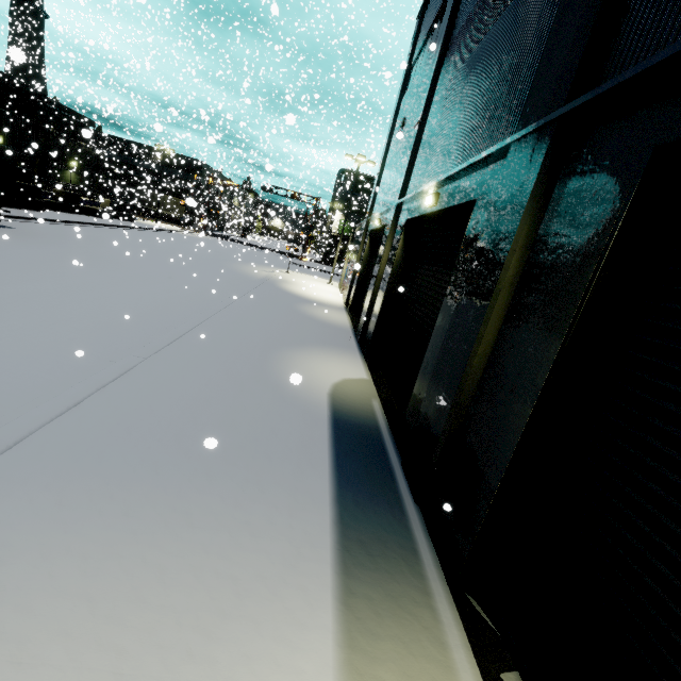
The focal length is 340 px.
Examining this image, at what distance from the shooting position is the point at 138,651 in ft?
7.98

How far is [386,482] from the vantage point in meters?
5.00

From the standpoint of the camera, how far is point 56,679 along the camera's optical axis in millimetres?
2188

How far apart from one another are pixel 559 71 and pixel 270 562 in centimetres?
592

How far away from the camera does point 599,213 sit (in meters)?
2.95

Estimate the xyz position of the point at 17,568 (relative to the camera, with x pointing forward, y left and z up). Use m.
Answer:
(2.73, 2.59, -1.83)

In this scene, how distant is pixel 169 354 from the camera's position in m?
7.35

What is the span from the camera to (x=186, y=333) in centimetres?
885

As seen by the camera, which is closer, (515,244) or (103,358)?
(515,244)

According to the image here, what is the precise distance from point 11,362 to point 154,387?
104 inches

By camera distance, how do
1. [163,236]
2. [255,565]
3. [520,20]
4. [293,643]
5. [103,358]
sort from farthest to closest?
1. [163,236]
2. [103,358]
3. [520,20]
4. [255,565]
5. [293,643]

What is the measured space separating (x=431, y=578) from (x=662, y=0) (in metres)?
5.66

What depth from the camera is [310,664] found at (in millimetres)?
2609

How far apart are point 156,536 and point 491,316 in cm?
421

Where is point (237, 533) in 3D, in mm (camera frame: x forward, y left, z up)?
(3559, 1073, -2018)

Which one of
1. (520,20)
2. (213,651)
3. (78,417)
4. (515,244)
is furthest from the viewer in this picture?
(520,20)

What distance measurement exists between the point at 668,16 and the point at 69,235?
2631cm

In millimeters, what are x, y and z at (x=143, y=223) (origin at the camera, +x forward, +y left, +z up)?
(40062, 23224, 13709)

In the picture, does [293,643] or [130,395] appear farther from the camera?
[130,395]

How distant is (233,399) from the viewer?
20.3 feet

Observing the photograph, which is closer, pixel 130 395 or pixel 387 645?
pixel 387 645

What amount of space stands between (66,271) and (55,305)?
4.63 metres

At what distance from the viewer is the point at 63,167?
32062 millimetres
